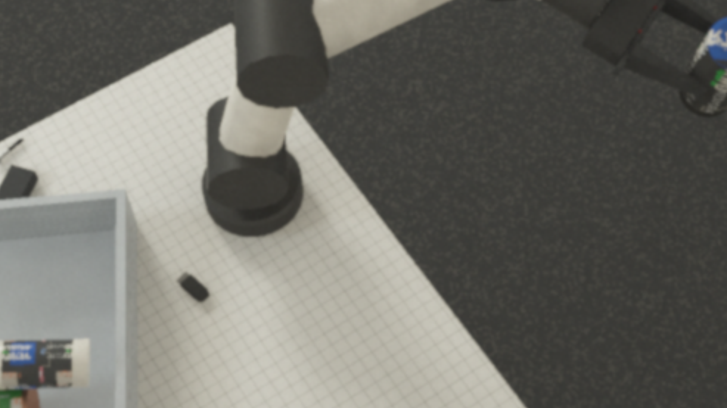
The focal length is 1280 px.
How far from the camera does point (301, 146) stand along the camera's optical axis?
1.510 metres

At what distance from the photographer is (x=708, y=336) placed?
2348 millimetres

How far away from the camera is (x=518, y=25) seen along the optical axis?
271.2 cm

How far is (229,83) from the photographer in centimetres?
155.8

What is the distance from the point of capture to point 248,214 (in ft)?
4.674

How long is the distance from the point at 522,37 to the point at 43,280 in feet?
4.969

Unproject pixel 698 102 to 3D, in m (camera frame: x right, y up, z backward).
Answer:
(0.353, 0.107, -1.347)

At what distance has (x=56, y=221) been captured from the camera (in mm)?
1424

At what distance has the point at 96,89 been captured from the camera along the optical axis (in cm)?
265.0

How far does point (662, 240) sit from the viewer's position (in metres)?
2.448

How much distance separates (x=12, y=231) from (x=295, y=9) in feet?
1.504

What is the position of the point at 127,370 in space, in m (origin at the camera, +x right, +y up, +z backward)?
(-0.240, -0.169, -1.303)
